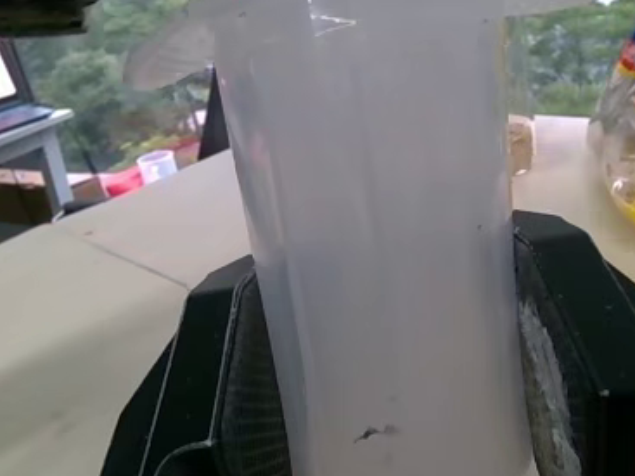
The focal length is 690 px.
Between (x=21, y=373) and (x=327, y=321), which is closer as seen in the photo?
(x=327, y=321)

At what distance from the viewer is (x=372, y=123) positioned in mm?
73

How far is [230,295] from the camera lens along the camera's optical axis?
8.0cm

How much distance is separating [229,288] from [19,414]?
0.29 metres

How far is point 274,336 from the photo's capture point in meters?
0.08

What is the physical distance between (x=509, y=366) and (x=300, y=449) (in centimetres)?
2.8

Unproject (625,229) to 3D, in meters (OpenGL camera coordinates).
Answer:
(0.191, 0.005, -0.420)

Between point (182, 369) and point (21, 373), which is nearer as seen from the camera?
point (182, 369)

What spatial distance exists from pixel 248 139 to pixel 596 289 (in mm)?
41

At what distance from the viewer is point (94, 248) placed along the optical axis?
535 millimetres

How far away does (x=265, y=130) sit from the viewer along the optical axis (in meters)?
0.08

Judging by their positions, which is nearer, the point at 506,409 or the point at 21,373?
the point at 506,409

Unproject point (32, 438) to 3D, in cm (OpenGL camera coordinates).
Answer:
(-13.0, -9.1, -30.9)

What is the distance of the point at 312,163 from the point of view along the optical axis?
0.07 meters

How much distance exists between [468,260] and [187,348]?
0.107 ft

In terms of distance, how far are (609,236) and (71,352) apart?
325 millimetres

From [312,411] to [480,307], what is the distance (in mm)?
24

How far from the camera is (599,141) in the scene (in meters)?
0.41

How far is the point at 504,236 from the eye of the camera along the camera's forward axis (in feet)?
0.27

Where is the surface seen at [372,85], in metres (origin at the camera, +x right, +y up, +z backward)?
(0.006, 0.016, -0.072)

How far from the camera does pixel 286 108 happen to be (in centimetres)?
7.5
